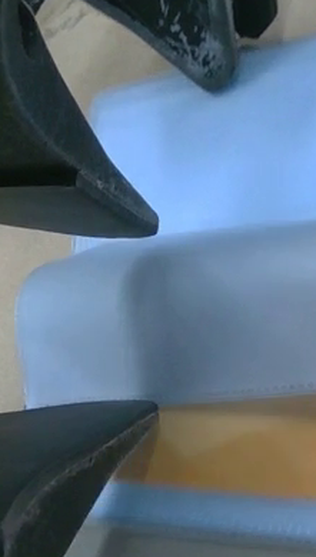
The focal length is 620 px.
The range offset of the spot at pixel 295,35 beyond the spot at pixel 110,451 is 0.11m.
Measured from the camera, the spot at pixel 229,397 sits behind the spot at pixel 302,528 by 0.02m.
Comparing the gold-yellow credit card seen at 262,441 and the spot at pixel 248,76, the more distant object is the spot at pixel 248,76.
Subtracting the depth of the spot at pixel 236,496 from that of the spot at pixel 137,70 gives 0.12m.
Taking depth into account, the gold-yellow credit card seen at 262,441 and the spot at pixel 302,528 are 0.02m apart.
